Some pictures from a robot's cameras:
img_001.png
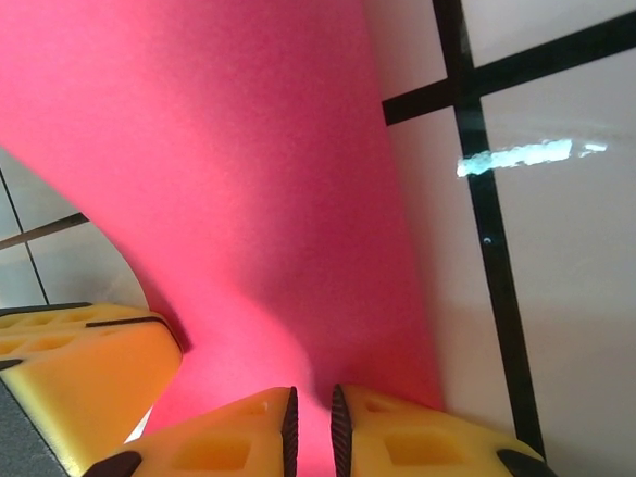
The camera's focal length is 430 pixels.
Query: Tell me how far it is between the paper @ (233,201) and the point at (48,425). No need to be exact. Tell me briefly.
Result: Roughly 66 mm in a straight line.
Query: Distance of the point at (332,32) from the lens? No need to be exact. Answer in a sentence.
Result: The camera is 71 mm from the point at (332,32).
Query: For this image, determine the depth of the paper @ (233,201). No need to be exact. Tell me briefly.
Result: About 95 mm.
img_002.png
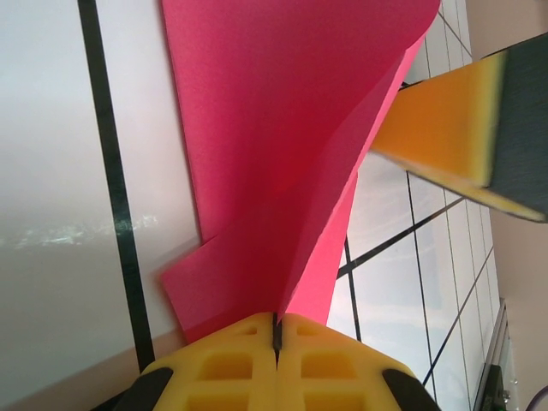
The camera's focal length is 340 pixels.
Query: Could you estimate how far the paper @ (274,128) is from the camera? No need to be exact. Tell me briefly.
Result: 97 mm or so.
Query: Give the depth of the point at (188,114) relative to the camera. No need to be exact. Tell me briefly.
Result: Around 88 mm.
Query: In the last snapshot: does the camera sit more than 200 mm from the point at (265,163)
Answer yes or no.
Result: no
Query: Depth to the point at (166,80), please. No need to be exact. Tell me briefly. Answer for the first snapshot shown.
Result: Approximately 94 mm.
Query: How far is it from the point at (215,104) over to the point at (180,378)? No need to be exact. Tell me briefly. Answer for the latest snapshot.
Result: About 67 mm apart.
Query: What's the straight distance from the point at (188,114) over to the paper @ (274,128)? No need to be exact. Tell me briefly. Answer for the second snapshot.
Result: Roughly 24 mm.
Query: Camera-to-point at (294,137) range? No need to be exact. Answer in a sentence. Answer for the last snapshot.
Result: It's roughly 97 mm from the lens.
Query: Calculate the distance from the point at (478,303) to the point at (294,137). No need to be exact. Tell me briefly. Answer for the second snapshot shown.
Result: Looks like 404 mm.
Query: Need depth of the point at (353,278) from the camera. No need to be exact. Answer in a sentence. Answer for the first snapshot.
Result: It's roughly 85 mm from the lens.
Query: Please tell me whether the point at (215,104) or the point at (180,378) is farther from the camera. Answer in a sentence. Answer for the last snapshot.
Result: The more distant is the point at (215,104).
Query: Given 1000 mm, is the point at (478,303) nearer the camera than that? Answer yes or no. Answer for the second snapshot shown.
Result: yes
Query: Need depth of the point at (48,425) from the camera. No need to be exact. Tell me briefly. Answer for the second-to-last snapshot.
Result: 95 mm from the camera.
